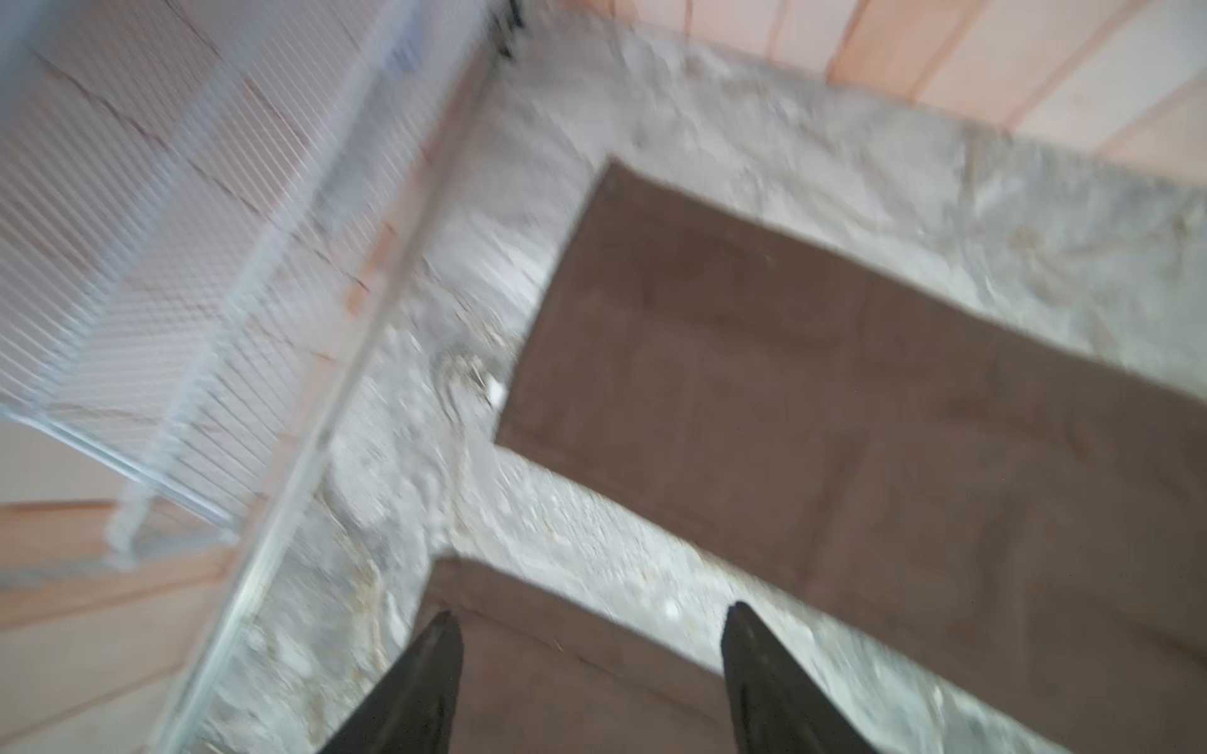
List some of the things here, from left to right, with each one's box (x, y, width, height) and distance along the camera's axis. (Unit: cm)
brown cloth: [416, 559, 320, 195], 27.3 cm
brown cloth: [497, 165, 710, 589], 25.9 cm

